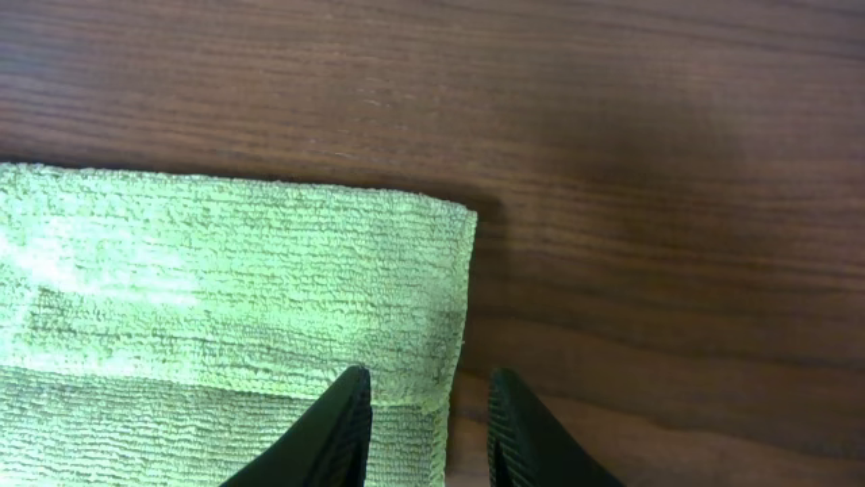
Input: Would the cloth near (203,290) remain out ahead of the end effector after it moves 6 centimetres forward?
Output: No.
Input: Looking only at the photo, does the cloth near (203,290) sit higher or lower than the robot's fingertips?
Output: Higher.
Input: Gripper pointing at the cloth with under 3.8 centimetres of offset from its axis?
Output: No.
